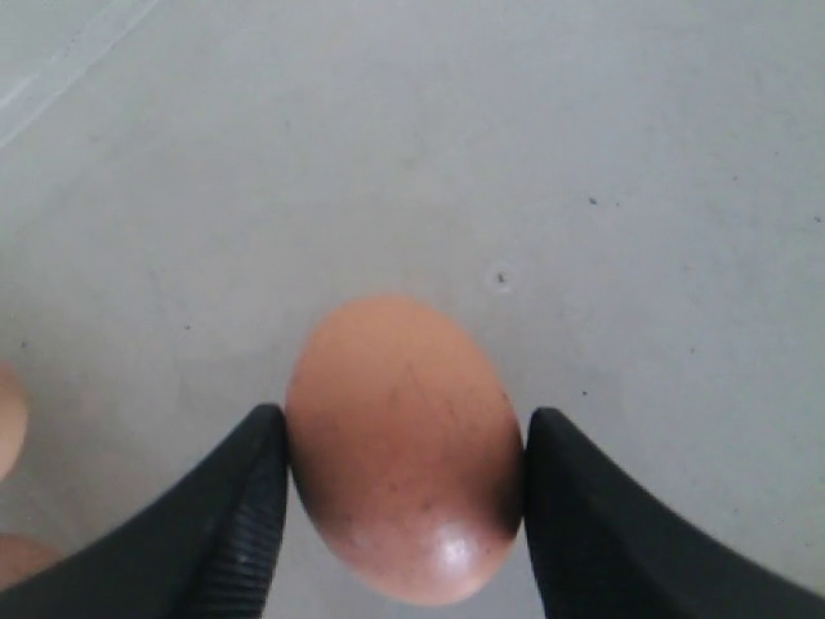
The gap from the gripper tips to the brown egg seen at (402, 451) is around 0.016 m.
